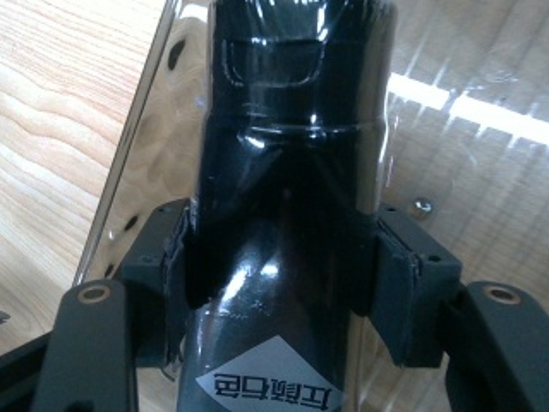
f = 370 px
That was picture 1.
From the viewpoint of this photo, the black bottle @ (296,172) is 0.07 meters away.
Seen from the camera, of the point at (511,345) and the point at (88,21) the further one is the point at (88,21).
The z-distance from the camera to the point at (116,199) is 0.10 meters.
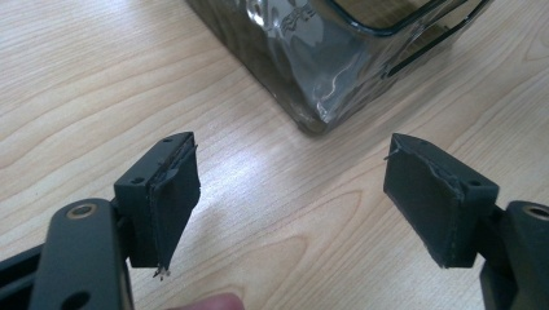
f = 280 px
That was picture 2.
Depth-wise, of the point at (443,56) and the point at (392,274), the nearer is the point at (392,274).
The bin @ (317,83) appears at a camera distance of 0.12 meters.
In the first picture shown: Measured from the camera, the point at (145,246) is 0.07 meters away.
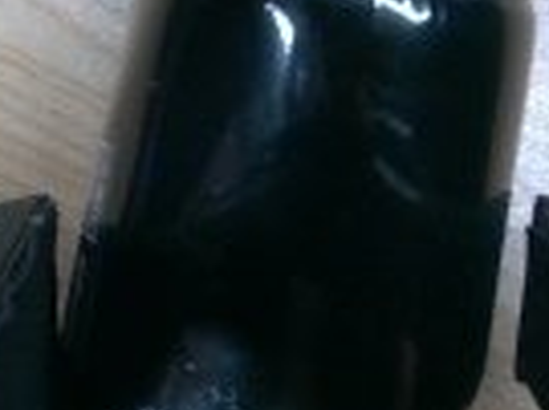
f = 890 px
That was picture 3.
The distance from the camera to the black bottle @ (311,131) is 0.07 meters.
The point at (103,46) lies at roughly 0.11 meters from the camera.
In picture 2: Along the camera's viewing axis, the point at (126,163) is 0.14 meters out.
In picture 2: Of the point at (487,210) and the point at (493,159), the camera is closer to the point at (487,210).
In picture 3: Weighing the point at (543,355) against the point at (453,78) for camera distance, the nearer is the point at (453,78).
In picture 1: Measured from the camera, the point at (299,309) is 0.08 meters away.
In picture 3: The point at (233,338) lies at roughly 0.08 meters from the camera.
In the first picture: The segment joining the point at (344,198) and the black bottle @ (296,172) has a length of 0.01 meters.
